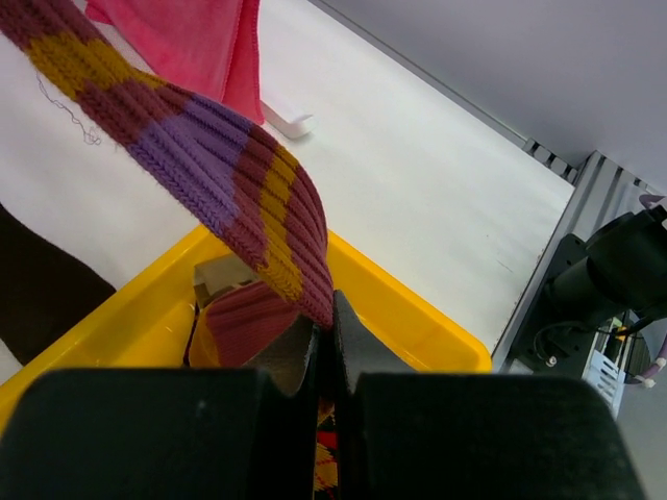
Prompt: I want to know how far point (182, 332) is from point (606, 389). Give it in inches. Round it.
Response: 16

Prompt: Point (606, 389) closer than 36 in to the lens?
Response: yes

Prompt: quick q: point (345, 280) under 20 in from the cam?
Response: yes

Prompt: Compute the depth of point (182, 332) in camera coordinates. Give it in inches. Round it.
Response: 13

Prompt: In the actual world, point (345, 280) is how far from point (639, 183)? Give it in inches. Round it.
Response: 21

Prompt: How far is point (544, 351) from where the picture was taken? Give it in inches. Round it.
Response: 16

